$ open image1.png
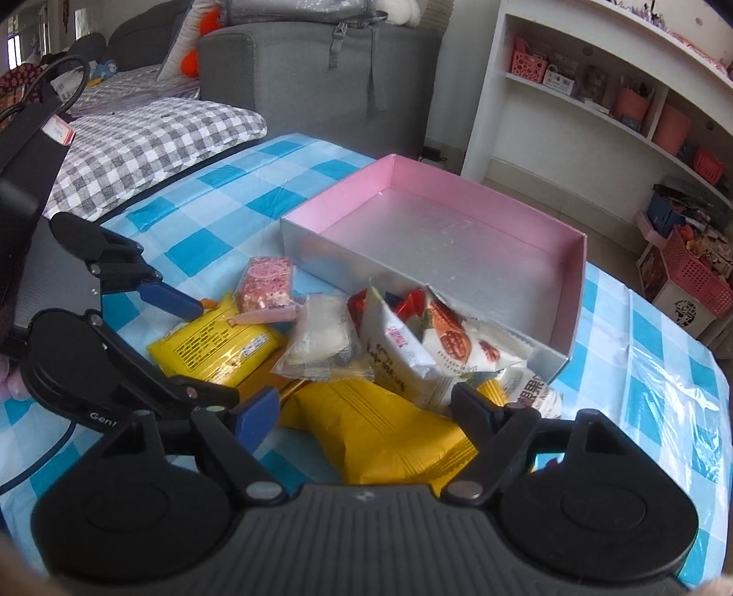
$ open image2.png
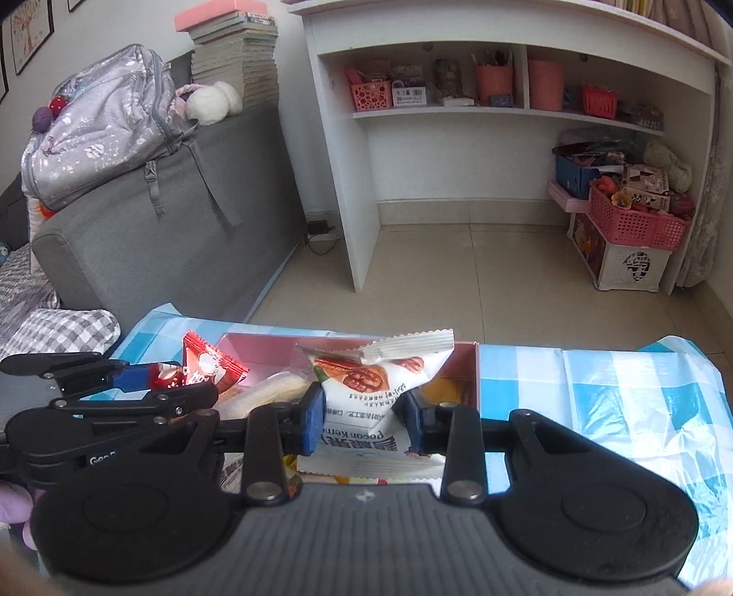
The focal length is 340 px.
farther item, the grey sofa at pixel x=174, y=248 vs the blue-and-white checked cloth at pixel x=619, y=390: grey sofa
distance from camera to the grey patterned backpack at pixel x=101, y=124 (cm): 39.2
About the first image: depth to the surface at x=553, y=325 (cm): 27.5
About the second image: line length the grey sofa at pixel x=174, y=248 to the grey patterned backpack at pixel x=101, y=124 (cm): 29.0
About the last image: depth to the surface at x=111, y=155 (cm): 40.4
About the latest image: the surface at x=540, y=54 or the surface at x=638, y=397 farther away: surface at x=540, y=54
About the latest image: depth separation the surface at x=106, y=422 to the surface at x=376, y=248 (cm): 99.2
